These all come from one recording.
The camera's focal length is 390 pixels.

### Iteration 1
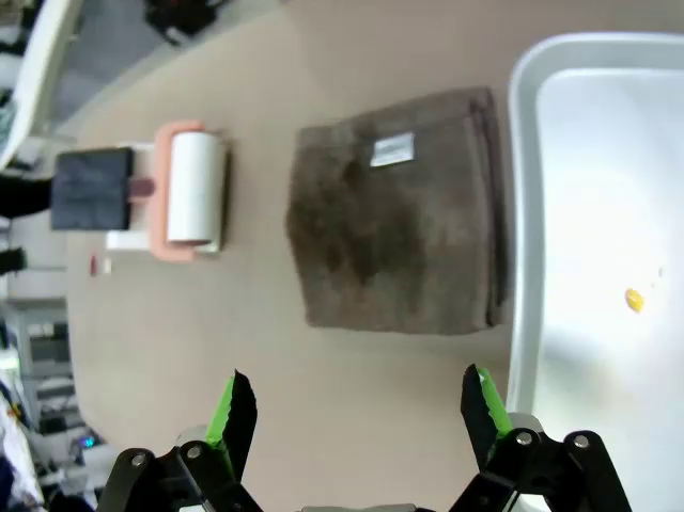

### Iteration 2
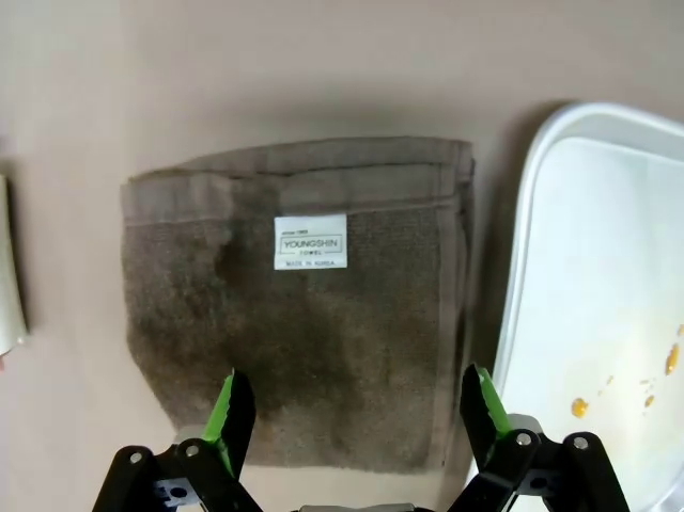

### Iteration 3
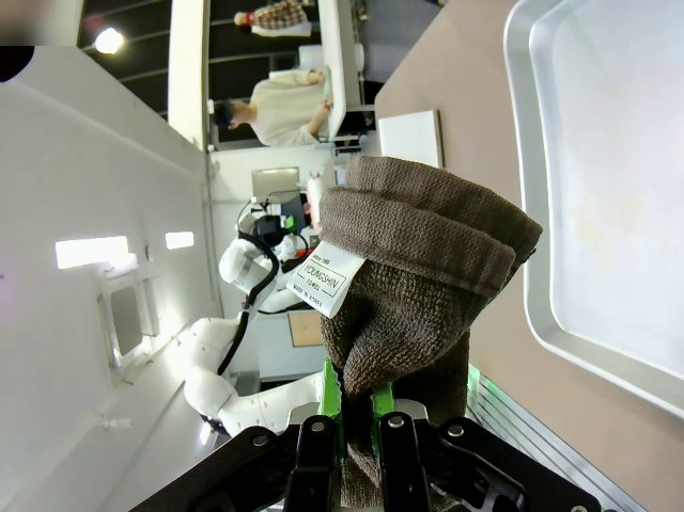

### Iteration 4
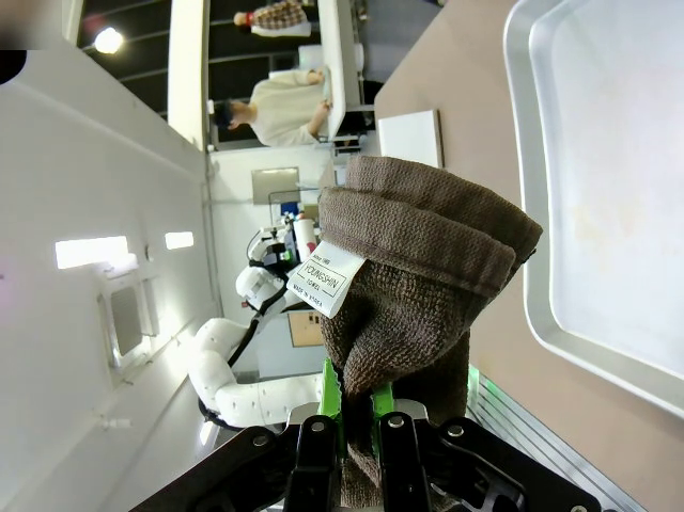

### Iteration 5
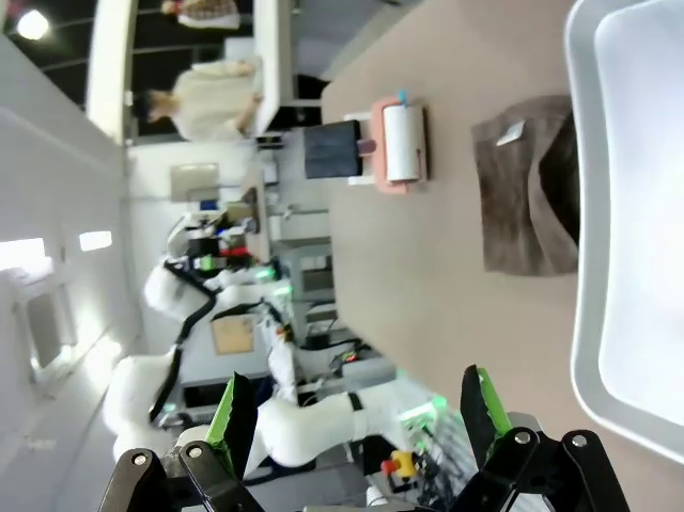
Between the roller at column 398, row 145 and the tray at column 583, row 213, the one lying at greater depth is the roller.
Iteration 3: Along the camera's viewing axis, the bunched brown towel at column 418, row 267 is 0.116 meters out.
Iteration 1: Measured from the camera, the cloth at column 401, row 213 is 0.270 meters away.
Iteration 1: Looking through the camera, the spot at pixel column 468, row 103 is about 0.241 meters away.
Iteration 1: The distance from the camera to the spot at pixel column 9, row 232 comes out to 3.127 meters.
